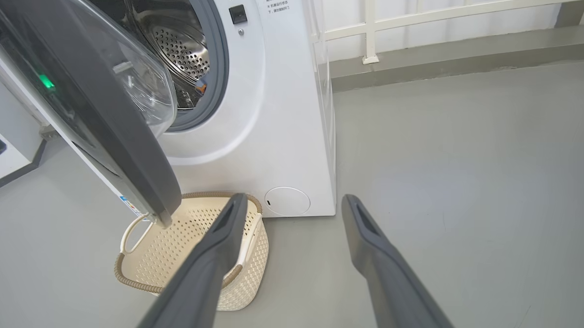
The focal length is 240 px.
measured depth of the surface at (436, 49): 43.1in
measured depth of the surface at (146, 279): 19.7in
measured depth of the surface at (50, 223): 33.0in
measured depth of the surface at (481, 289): 15.7in
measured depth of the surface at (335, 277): 18.6in
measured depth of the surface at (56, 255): 27.5in
